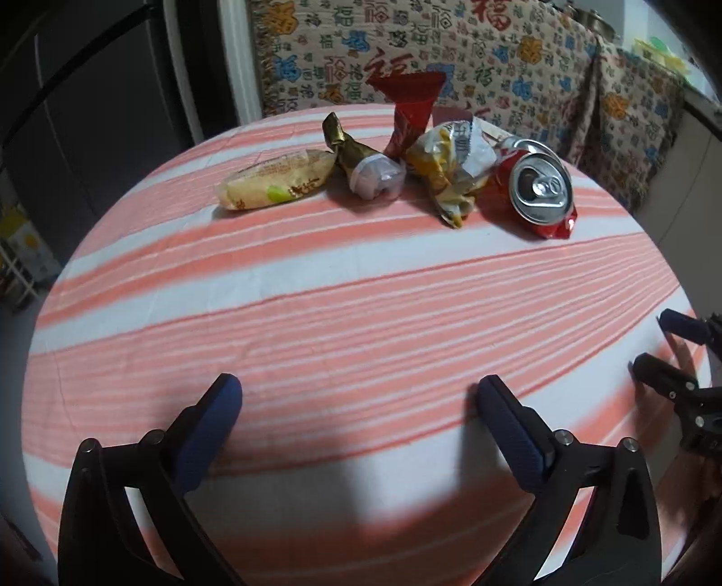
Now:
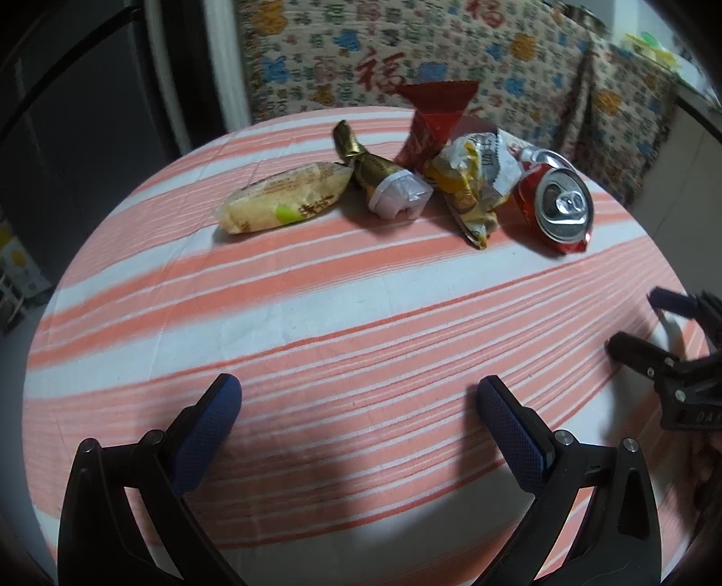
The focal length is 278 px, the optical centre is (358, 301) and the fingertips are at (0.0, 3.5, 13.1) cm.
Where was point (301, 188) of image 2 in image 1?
[291, 171]
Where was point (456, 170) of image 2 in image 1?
[429, 153]
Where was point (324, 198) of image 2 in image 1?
[311, 180]
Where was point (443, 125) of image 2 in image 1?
[416, 113]
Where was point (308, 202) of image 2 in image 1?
[297, 184]
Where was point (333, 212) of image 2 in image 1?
[320, 194]
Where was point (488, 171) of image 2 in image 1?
[462, 155]
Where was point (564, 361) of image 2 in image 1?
[532, 335]
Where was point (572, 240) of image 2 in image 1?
[550, 223]
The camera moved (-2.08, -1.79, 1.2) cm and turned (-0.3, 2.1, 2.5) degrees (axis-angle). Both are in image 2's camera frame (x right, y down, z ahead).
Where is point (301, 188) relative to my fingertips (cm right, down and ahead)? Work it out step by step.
Match in image 1: (291, 171)
Lens distortion: too large to triangulate
Estimated depth: about 15.5 cm
Right of the camera: about -3.4 cm
Down from the camera: about -6.8 cm
From the fingertips = (right, down, depth) - fingertips = (-3.4, -6.8, 15.5) - (0.0, 3.5, 13.1) = (-3.4, -10.3, 2.4) cm
Between the fingers? no
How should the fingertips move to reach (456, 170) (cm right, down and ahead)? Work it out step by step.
Match in image 1: (429, 153)
Lens distortion: too large to triangulate
Estimated depth: about 13.3 cm
Right of the camera: about 5.3 cm
Down from the camera: about -7.2 cm
From the fingertips = (right, down, depth) - fingertips = (5.3, -7.2, 13.3) - (0.0, 3.5, 13.1) = (5.3, -10.7, 0.2) cm
Between the fingers? no
